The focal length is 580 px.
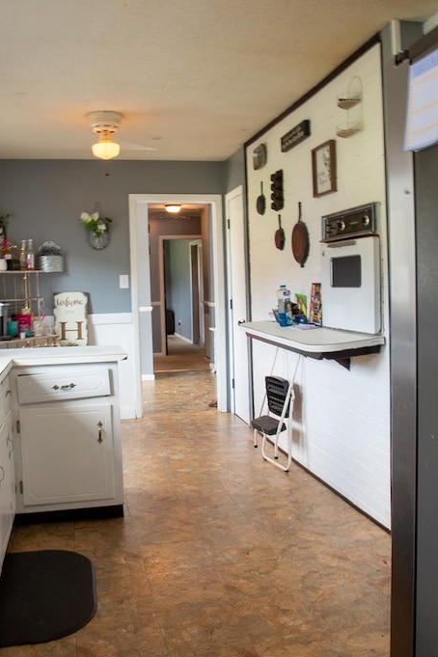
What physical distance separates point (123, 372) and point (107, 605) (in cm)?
315

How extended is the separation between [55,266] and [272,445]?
2416mm

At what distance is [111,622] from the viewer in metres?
2.22

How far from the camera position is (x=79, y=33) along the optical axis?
2.57m

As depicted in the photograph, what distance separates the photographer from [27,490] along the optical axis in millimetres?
3027

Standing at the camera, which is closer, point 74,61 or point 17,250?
point 74,61

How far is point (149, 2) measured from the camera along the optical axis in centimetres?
230

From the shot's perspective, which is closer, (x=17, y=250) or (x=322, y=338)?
(x=322, y=338)

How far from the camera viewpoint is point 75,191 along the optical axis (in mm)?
5226

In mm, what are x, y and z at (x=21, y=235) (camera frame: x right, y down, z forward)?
(-1765, -830, 5136)

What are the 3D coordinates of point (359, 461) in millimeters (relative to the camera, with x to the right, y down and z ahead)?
(758, 718, 3188)

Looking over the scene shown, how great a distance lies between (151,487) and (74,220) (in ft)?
8.83

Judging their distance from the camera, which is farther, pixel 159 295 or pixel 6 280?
pixel 159 295

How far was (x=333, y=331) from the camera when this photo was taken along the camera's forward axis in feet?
10.6

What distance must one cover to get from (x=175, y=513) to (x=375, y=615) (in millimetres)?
1274

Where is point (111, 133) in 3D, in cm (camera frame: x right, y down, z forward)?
(-75, -136, 399)

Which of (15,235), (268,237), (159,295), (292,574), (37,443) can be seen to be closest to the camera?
(292,574)

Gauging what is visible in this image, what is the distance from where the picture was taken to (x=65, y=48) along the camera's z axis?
2727 mm

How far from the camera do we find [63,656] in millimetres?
2045

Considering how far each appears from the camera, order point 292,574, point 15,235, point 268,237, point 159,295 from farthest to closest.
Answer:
point 159,295, point 15,235, point 268,237, point 292,574

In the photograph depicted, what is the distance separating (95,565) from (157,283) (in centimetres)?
677

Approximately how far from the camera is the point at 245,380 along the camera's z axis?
5076 mm

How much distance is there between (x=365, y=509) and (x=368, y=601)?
831 millimetres
